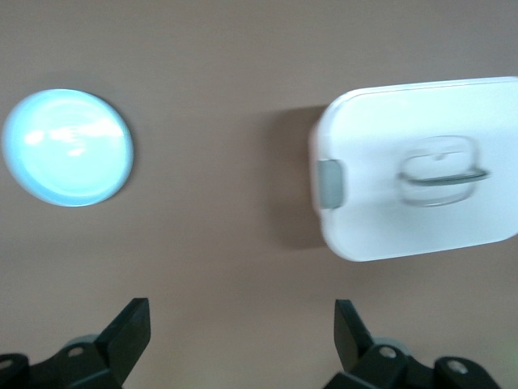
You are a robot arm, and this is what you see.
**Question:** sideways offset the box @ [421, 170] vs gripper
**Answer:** Estimate: 22.9 centimetres right.

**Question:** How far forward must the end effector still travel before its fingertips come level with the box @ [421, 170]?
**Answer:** 27.2 centimetres more.

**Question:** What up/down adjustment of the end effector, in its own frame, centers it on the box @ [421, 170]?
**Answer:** Jog 7.6 centimetres up.

